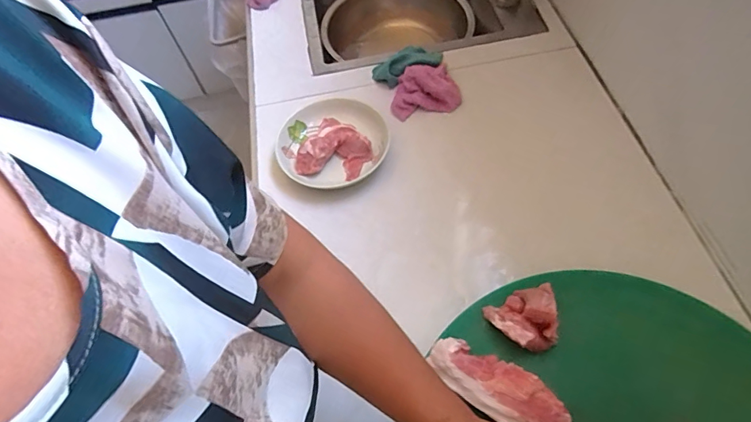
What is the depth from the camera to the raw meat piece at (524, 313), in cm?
52.0
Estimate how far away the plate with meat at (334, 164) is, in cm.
73.4
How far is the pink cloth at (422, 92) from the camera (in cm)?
78.6
